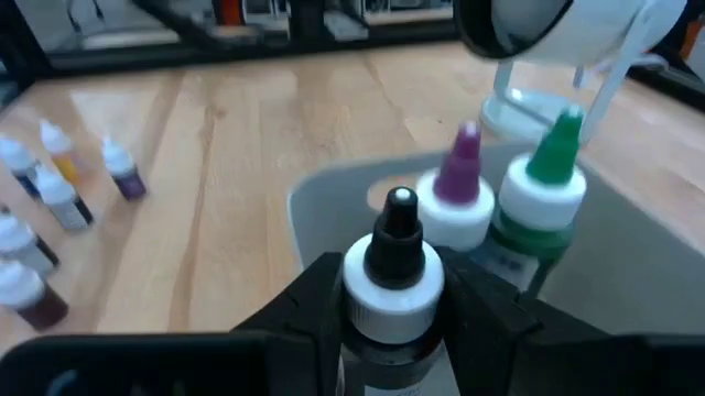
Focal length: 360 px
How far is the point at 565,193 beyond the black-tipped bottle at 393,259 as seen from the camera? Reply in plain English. Close to 41 millimetres.
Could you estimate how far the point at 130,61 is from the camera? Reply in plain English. 465 millimetres, roughly.
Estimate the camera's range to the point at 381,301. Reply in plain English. 82 millimetres or so.
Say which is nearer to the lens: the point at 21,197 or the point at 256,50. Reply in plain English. The point at 21,197 is nearer.
